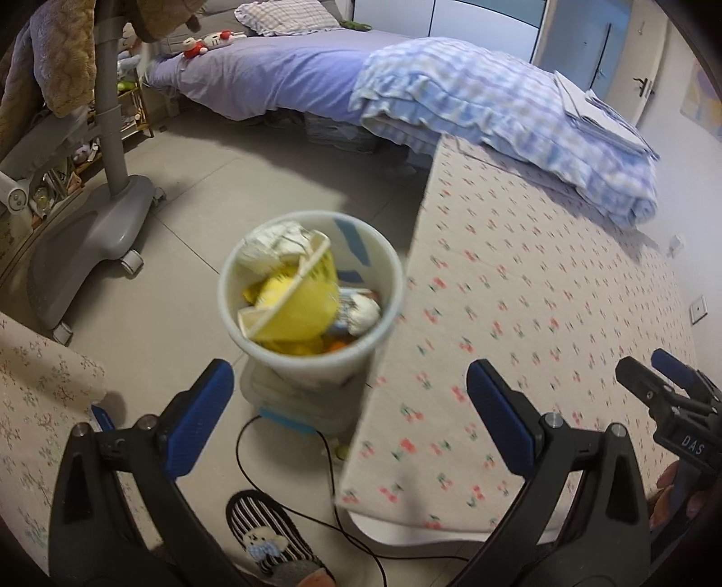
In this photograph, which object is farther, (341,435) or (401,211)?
(401,211)

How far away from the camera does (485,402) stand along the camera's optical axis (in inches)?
3.46

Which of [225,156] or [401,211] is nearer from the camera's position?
[401,211]

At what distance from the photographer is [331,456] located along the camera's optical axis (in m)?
0.415

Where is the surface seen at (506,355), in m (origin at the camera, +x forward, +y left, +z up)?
(0.228, -0.148, -0.068)

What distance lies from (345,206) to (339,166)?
21.1 cm

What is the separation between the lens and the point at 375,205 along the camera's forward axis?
79.5 cm

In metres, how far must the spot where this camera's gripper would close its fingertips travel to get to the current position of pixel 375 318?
0.179

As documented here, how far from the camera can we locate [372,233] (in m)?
0.300

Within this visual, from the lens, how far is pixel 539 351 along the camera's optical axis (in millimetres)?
232

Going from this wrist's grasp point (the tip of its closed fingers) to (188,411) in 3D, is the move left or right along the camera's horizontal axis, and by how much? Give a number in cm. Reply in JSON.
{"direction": "left", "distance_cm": 5.0}

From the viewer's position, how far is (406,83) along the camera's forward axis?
1.419 feet

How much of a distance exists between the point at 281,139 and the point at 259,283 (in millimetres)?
893

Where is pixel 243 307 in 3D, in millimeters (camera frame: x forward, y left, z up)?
(305, 123, -27)

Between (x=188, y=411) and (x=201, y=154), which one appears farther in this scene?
(x=201, y=154)

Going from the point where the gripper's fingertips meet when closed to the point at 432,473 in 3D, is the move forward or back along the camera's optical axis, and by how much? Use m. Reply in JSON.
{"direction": "forward", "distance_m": 0.037}

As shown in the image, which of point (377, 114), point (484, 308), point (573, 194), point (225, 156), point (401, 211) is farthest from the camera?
point (225, 156)

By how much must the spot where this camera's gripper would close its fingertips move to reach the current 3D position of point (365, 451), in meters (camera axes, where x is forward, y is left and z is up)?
(0.047, -0.011, -0.088)

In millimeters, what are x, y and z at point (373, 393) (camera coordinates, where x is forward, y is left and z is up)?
(206, -19, -85)

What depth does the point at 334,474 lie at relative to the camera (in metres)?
0.409

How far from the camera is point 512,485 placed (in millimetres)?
157

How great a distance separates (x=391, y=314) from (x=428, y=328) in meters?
0.036

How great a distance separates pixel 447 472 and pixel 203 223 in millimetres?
802

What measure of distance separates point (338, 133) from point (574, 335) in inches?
36.98

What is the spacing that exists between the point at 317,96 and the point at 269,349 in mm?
689

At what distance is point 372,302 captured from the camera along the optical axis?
310mm

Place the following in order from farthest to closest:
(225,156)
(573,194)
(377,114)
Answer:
(225,156), (377,114), (573,194)
